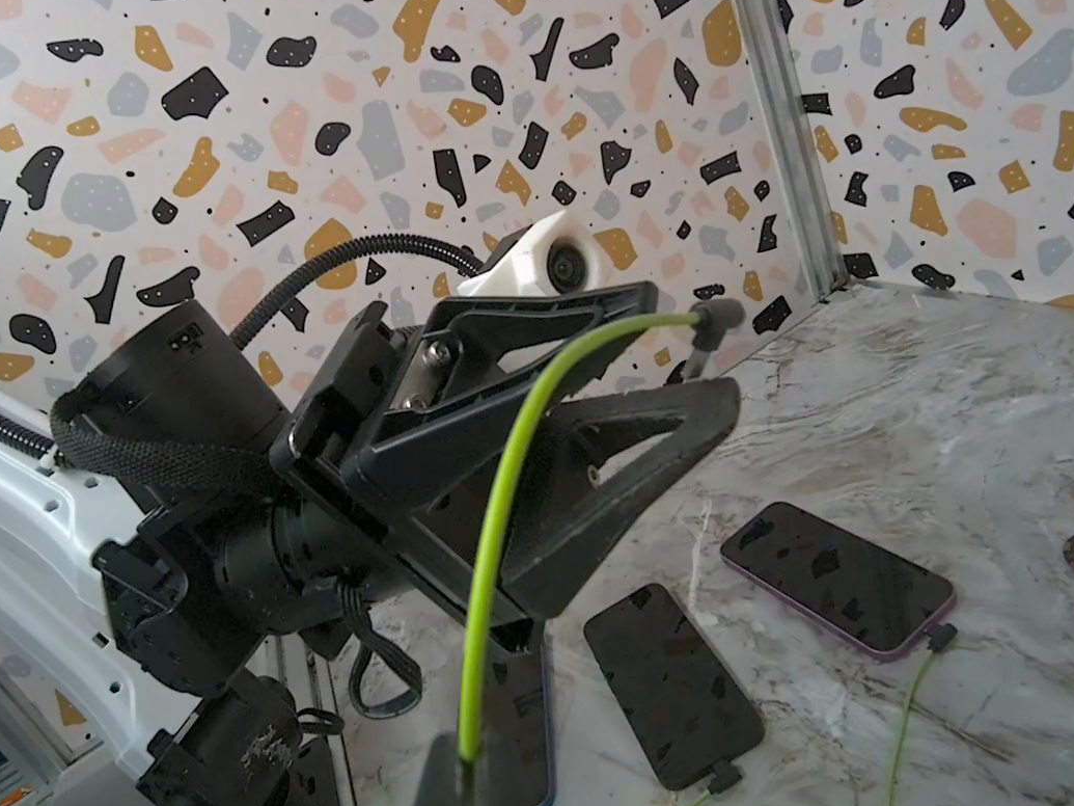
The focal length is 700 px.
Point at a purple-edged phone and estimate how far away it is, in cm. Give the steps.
Pixel: (863, 590)
Edges: (753, 519), (924, 628)
Apparent span = sqrt((924 - 753)**2 + (628 - 519)**2) = 203 px
Actual span ~ 13.7 cm
Depth = focal length * actual span / apparent span = 700 * 13.7 / 203 = 47.2 cm
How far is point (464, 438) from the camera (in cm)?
17.0
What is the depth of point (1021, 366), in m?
0.582
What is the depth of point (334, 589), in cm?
22.9
